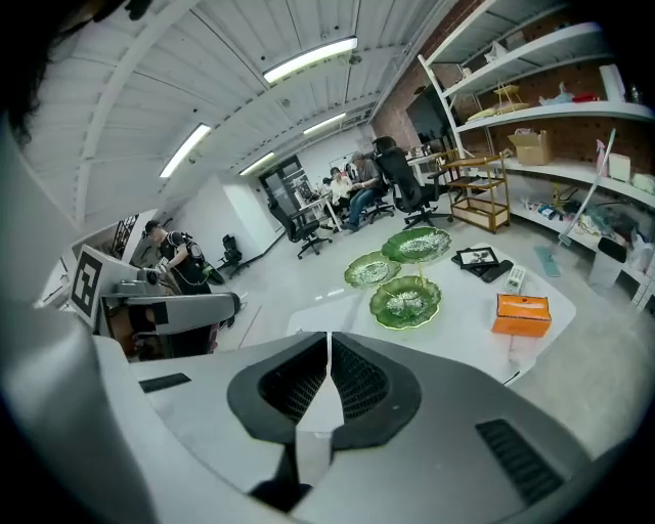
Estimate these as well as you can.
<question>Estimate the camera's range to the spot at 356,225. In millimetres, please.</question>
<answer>The spot at 356,225 has a depth from the camera of 2602 mm.</answer>
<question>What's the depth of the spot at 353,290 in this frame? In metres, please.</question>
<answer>From the lens, the spot at 353,290 is about 1.380 m away.</answer>
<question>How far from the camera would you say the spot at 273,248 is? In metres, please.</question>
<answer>The spot at 273,248 sits 4.593 m from the camera.</answer>
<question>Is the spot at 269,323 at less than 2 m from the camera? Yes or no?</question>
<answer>yes</answer>
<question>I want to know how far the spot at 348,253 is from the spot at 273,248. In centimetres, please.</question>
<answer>The distance from the spot at 348,253 to the spot at 273,248 is 321.6 cm.</answer>
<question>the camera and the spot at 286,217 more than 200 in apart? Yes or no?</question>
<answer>no</answer>
